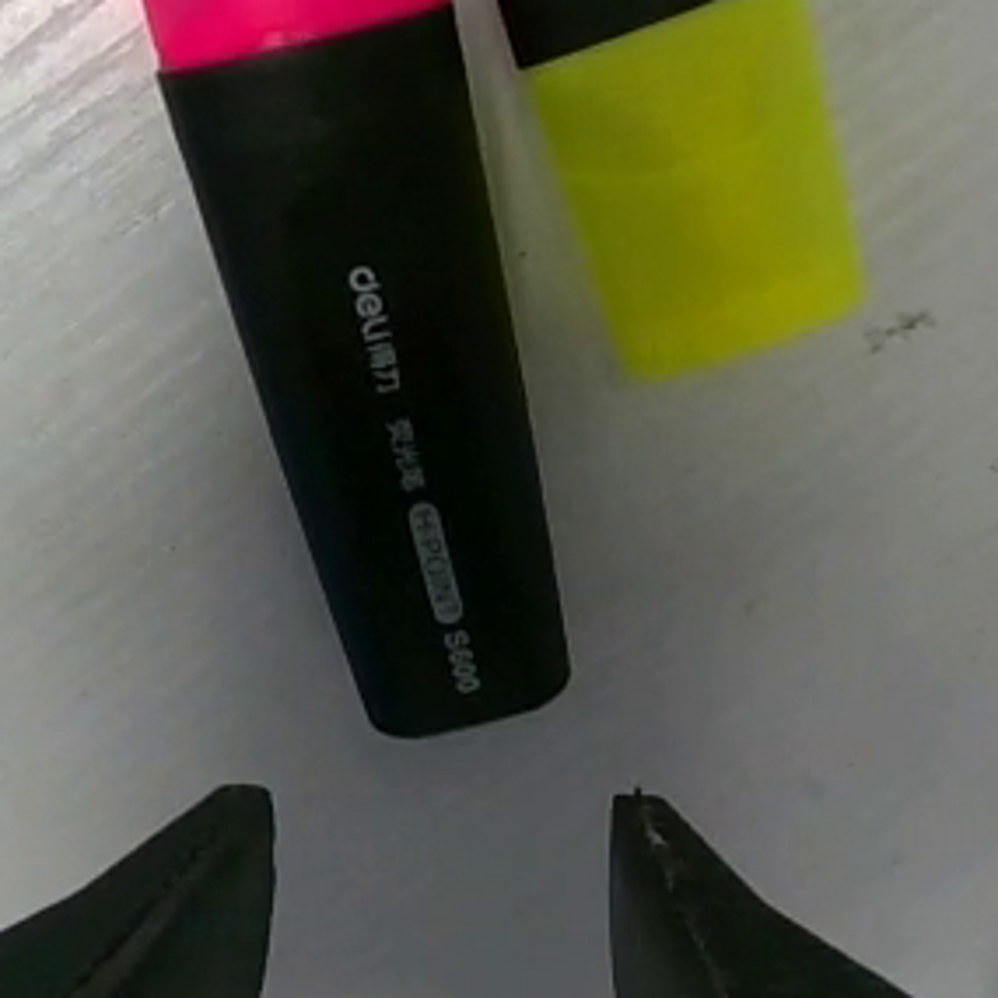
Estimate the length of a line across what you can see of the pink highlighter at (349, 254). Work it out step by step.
Real span ~ 2.7 cm
Endpoints: (225, 287), (493, 218)
Span in the image = sqrt((493 - 225)**2 + (287 - 218)**2) = 277 px
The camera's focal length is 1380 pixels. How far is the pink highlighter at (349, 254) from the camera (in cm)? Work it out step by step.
Depth = focal length * real span / span in the image = 1380 * 2.7 / 277 = 13.5 cm
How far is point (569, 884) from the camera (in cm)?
18.0
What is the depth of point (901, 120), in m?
0.141
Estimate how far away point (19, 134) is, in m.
0.133
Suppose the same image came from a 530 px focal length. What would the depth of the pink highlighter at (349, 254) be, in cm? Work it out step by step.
Depth = focal length * real span / span in the image = 530 * 2.7 / 277 = 5.2 cm
